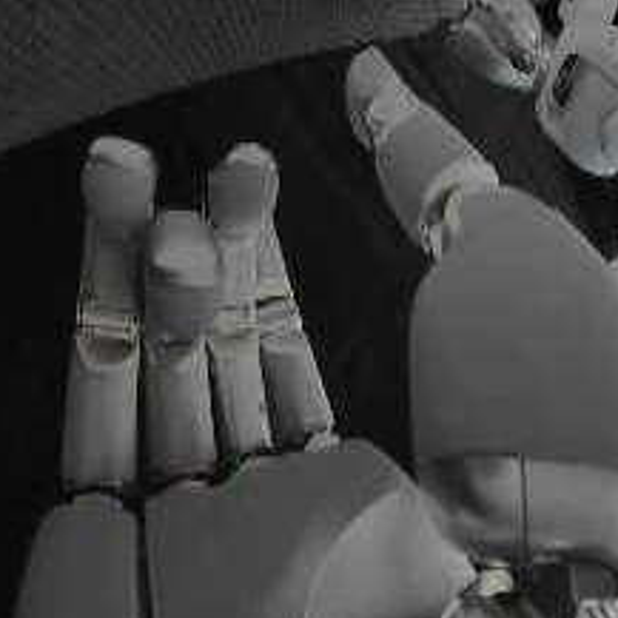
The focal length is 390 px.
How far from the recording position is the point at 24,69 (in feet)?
0.517

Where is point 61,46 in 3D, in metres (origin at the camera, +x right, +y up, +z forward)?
(-0.141, 0.108, 0.165)

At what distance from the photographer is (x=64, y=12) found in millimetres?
146

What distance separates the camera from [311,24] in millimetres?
350

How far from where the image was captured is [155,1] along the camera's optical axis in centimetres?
18.4

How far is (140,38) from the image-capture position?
0.206 meters

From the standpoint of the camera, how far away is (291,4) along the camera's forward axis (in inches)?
11.31

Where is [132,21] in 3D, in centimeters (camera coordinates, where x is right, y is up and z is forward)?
(-11.0, 13.2, 18.7)

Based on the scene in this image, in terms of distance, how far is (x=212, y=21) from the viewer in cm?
24.1

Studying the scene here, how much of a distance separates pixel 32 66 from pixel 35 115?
0.139ft

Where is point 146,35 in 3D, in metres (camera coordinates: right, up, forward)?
(-0.109, 0.137, 0.208)

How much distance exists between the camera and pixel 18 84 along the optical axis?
0.163m

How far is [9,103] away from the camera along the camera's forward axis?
0.170m
